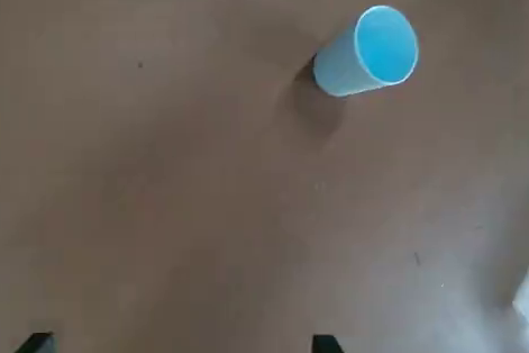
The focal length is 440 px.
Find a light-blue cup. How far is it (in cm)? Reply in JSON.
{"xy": [373, 55], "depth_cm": 45.7}
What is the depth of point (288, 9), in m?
0.470
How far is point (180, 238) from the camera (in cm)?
41.9
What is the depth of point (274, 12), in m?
0.464
